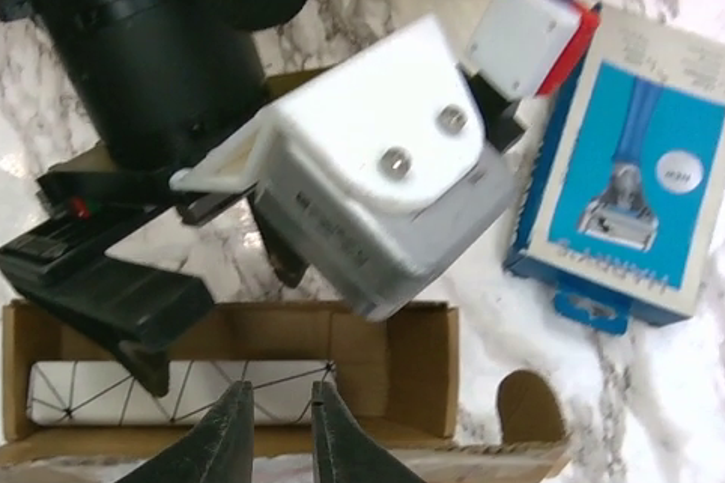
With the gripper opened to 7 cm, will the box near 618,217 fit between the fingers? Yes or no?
No
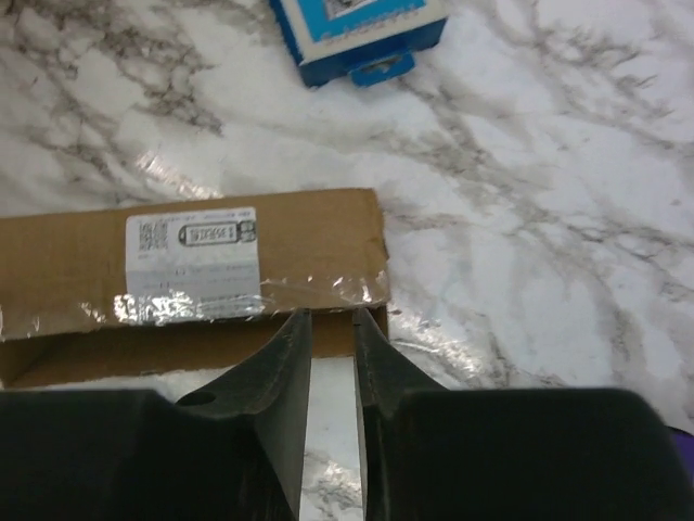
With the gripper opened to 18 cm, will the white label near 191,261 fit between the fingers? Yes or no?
Yes
